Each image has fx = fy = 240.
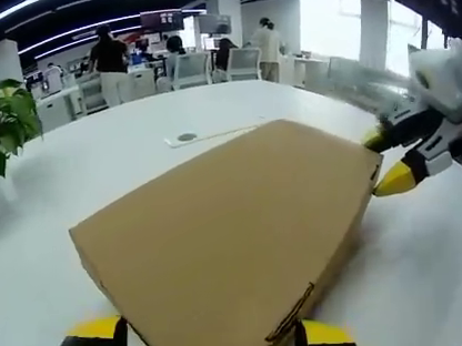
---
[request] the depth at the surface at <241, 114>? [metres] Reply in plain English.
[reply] Measured from the camera, the surface at <241, 114> is 0.641 m away.
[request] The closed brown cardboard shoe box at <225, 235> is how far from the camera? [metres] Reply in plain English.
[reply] The closed brown cardboard shoe box at <225, 235> sits 0.128 m from the camera.
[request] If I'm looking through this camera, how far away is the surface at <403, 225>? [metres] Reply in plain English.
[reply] The camera sees the surface at <403, 225> at a depth of 0.264 m.
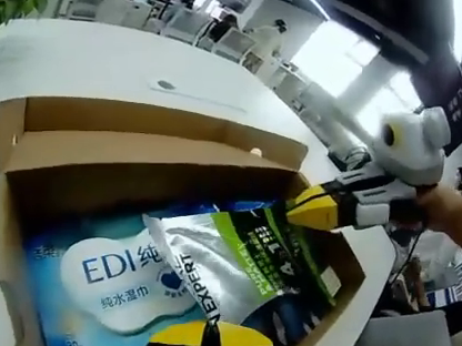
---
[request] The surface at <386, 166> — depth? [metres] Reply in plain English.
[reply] The surface at <386, 166> is at a depth of 0.206 m.
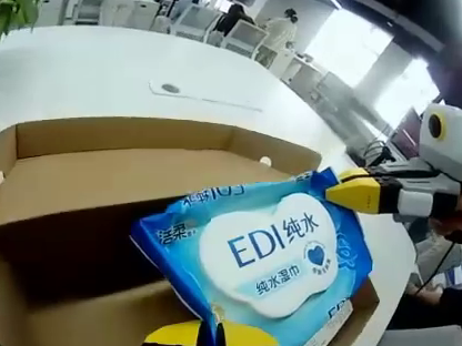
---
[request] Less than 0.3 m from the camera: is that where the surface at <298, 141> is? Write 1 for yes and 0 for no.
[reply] 0
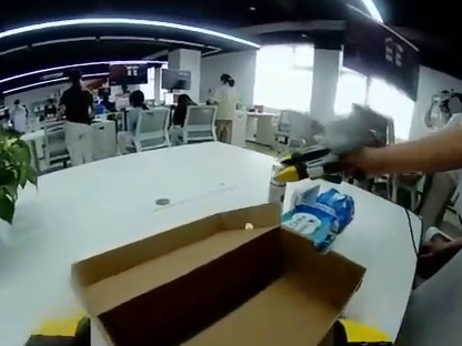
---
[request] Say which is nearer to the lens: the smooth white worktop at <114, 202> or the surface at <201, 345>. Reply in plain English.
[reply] Comparing how far the smooth white worktop at <114, 202> and the surface at <201, 345> are from the camera, the nearer is the surface at <201, 345>.
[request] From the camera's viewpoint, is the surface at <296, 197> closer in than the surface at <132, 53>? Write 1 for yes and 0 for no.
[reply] 1
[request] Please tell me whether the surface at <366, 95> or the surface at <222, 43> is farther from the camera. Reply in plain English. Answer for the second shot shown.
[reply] Of the pair the surface at <366, 95> and the surface at <222, 43>, the one farther out is the surface at <366, 95>.
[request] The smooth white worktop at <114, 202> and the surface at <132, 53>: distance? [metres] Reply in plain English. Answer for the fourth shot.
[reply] distance from the smooth white worktop at <114, 202> to the surface at <132, 53> is roughly 6.355 m
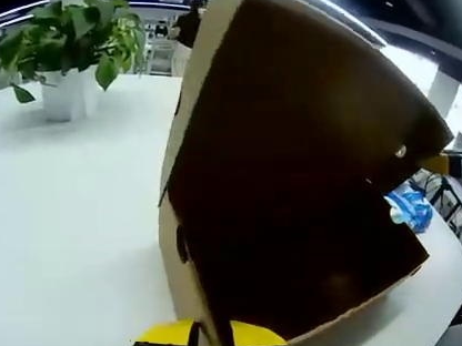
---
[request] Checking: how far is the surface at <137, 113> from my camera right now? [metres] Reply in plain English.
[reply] In this image, the depth of the surface at <137, 113> is roughly 0.531 m.
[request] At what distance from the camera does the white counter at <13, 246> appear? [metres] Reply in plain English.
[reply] The camera depth at the white counter at <13, 246> is 0.166 m.
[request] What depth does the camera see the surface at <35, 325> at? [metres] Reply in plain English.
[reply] The camera is separated from the surface at <35, 325> by 0.114 m.
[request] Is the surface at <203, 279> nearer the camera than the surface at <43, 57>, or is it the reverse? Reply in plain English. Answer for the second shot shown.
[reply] Comparing how far the surface at <203, 279> and the surface at <43, 57> are from the camera, the nearer is the surface at <203, 279>.
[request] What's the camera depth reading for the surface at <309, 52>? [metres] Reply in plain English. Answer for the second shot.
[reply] From where the picture was taken, the surface at <309, 52> is about 4.444 m away.
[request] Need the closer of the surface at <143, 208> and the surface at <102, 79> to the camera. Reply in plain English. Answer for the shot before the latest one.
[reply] Comparing the surface at <143, 208> with the surface at <102, 79>, the nearer to the camera is the surface at <143, 208>.
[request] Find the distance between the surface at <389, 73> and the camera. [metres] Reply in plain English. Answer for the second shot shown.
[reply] The camera sees the surface at <389, 73> at a depth of 3.425 m.
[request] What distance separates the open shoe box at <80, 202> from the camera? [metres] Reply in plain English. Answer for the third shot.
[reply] The distance between the lens and the open shoe box at <80, 202> is 0.115 m.
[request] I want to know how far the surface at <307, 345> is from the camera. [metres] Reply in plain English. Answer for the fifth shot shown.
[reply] The surface at <307, 345> sits 0.171 m from the camera.
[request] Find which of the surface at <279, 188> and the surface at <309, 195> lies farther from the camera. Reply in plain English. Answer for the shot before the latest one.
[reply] Comparing how far the surface at <279, 188> and the surface at <309, 195> are from the camera, the farther is the surface at <309, 195>.
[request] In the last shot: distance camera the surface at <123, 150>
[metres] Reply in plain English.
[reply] Relative to the camera, the surface at <123, 150> sits at a depth of 0.378 m.
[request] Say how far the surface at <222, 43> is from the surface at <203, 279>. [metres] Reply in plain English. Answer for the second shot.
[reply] As the crow flies, the surface at <222, 43> to the surface at <203, 279> is 3.033 m.
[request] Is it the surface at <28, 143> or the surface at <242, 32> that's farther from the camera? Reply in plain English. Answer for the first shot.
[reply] Of the two, the surface at <28, 143> and the surface at <242, 32>, the farther is the surface at <242, 32>.
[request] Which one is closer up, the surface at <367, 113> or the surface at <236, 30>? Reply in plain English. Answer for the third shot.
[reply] Looking at the surface at <367, 113> and the surface at <236, 30>, what sits nearer the lens is the surface at <236, 30>.
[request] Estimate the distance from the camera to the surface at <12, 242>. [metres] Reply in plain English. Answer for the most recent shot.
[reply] The surface at <12, 242> sits 0.170 m from the camera.
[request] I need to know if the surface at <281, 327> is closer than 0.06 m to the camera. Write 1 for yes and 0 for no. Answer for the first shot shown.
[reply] 0
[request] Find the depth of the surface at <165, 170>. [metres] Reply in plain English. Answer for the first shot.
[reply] The distance from the camera to the surface at <165, 170> is 0.394 m.
